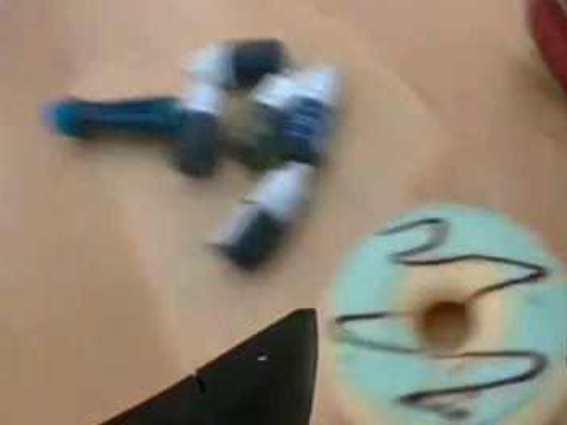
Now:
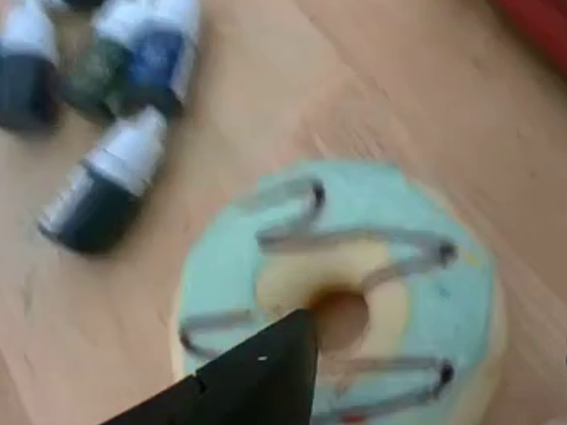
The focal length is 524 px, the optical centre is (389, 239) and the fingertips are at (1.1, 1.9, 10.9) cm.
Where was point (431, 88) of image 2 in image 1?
[517, 155]
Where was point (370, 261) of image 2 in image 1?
[479, 279]
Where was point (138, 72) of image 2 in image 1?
[289, 134]
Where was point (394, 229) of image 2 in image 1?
[498, 255]
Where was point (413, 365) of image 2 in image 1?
[515, 356]
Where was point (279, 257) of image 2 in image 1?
[407, 273]
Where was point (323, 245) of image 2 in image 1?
[444, 265]
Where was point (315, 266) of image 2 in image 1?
[435, 282]
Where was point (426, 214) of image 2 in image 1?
[523, 245]
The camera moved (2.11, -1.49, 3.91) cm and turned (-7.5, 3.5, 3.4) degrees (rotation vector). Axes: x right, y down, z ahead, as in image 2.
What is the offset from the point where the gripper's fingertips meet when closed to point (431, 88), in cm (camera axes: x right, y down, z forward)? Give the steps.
Same point in image 1: (517, 155)
Lens distortion: small
Without the rotation = (517, 155) rotated by (7.5, -3.5, -3.4) degrees = (480, 78)
Parallax in x = 480 − 431 = 49 px
Pixels from centre = 480 − 389 = 91 px
Depth = (focal length × move right − pixels from centre × move ahead) ÷ parallax = (524 × 2.11 − 91 × 3.91) ÷ 49 = (1105.64 − 355.81) ÷ 49 = 749.83 ÷ 49 = 15.3 cm
Right of the camera = (x − centre x) × depth ÷ focal length = (431 − 389) × 15.3 ÷ 524 = 1.2 cm
Down from the camera = (y − centre y) × depth ÷ focal length = (88 − 239) × 15.3 ÷ 524 = -4.4 cm
Offset = (right, down, depth) − fingertips = (1.2, -4.4, 15.3) − (1.1, 1.9, 10.9) = (0.1, -6.3, 4.4) cm
Between the fingers? no
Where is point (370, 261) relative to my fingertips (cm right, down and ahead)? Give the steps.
Same point in image 1: (479, 279)
Lens distortion: small
Without the rotation = (479, 279) rotated by (7.5, -3.5, -3.4) degrees = (446, 206)
Parallax in x = 446 − 370 = 76 px
Pixels from centre = 446 − 389 = 57 px
Depth = (focal length × move right − pixels from centre × move ahead) ÷ parallax = (524 × 2.11 − 57 × 3.91) ÷ 76 = (1105.64 − 222.87) ÷ 76 = 882.77 ÷ 76 = 11.6 cm
Right of the camera = (x − centre x) × depth ÷ focal length = (370 − 389) × 11.6 ÷ 524 = -0.4 cm
Down from the camera = (y − centre y) × depth ÷ focal length = (261 − 239) × 11.6 ÷ 524 = 0.5 cm
Offset = (right, down, depth) − fingertips = (-0.4, 0.5, 11.6) − (1.1, 1.9, 10.9) = (-1.5, -1.4, 0.7) cm
Between the fingers? maybe
